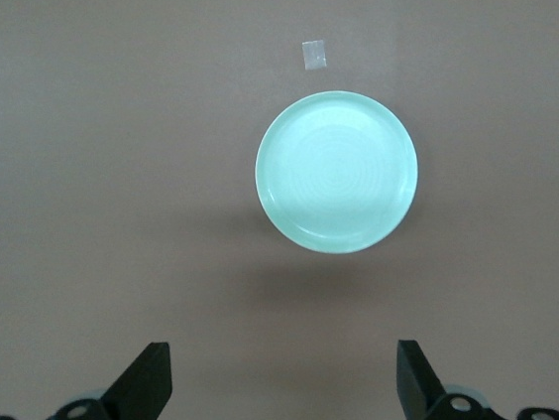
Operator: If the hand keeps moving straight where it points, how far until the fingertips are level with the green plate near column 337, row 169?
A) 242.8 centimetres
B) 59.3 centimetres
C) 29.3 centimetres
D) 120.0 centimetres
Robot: C
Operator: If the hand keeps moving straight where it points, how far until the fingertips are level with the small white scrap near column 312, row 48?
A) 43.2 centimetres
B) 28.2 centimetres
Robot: B
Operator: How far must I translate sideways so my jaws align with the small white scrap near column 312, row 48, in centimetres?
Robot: Right by 1.5 centimetres
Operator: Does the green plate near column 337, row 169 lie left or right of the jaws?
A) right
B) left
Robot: A
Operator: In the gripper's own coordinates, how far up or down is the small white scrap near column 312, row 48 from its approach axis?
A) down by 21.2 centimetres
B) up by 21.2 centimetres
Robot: B
